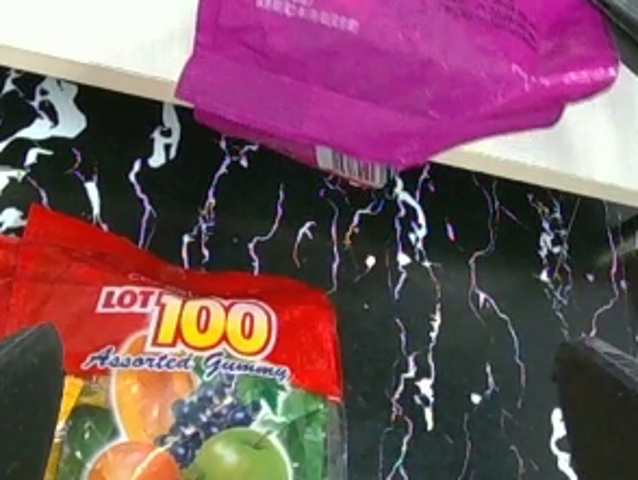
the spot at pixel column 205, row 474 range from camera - 295mm.
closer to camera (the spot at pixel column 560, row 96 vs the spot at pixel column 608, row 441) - The spot at pixel column 608, row 441.
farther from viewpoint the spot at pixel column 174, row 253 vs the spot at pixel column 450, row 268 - The spot at pixel column 450, row 268.
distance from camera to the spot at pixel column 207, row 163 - 426mm.
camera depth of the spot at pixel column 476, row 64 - 246mm.
